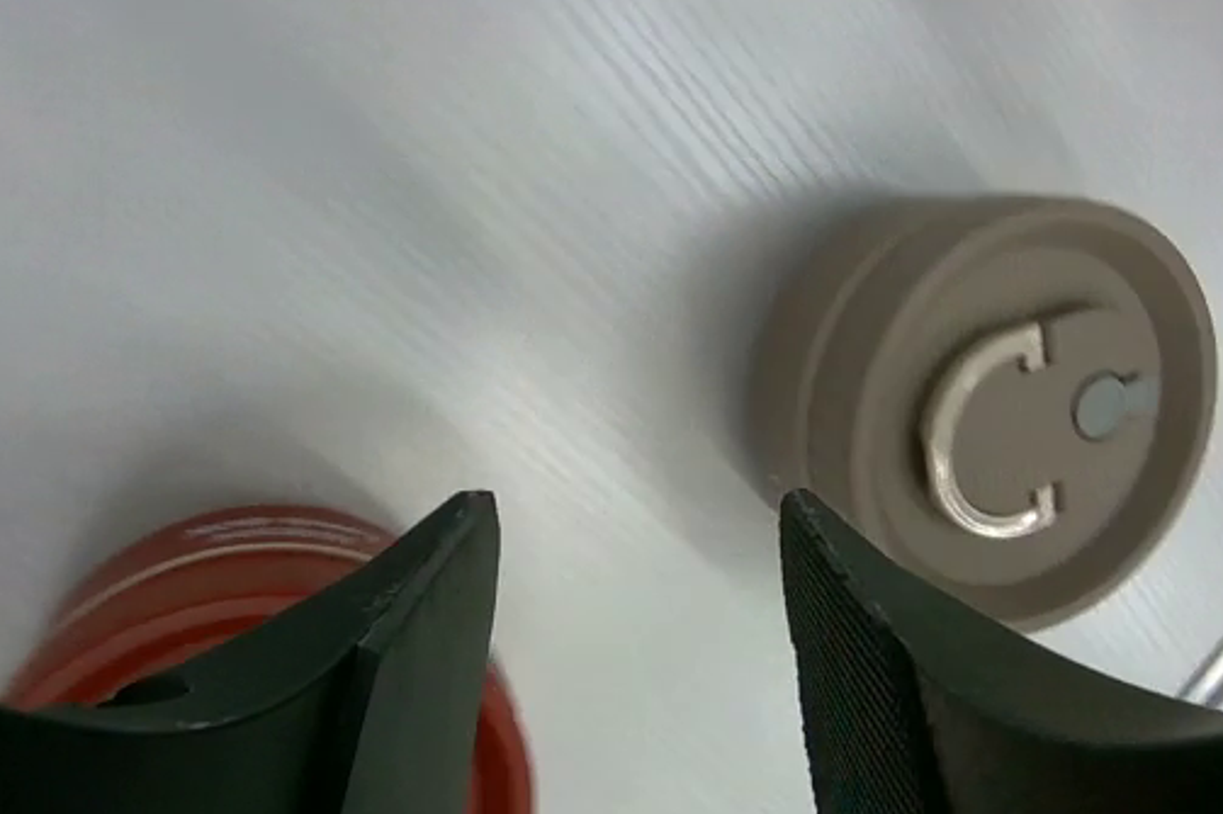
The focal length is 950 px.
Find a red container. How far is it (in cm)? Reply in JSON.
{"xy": [220, 572], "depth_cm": 19.5}
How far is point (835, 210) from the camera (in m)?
0.28
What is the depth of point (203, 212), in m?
0.22
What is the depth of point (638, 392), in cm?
26.8
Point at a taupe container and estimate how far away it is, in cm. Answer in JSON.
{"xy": [988, 372], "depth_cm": 23.0}
